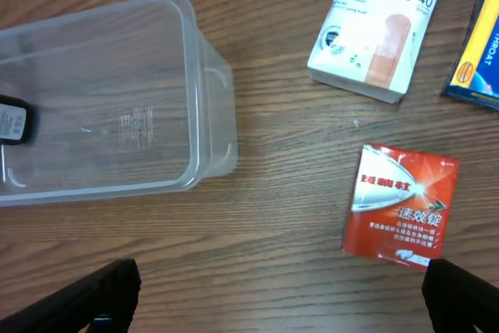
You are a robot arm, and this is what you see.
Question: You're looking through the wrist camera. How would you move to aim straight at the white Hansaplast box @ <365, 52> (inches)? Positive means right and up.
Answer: (+2.6, +2.2)

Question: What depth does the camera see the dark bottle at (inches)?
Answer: 12.3

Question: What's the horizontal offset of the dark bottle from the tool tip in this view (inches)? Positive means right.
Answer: -11.2

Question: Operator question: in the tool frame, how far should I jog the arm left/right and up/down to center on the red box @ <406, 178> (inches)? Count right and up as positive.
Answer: (+3.8, -1.2)

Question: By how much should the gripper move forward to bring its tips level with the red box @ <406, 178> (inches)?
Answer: 5.1

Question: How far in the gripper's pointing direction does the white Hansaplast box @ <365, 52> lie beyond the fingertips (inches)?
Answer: 6.7

